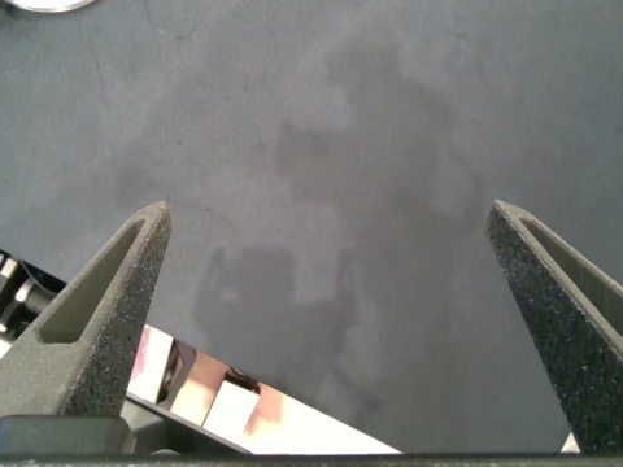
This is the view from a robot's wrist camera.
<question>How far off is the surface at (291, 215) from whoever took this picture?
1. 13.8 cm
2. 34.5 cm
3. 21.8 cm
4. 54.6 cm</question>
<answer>2</answer>
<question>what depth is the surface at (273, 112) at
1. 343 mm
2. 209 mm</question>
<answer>1</answer>
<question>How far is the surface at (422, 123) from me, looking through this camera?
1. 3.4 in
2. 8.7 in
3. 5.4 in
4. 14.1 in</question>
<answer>4</answer>
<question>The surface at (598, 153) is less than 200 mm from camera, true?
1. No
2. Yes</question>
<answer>1</answer>
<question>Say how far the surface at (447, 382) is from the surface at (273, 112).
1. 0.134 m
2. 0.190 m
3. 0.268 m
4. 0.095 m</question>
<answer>3</answer>
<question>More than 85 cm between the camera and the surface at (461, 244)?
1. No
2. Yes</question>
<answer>1</answer>
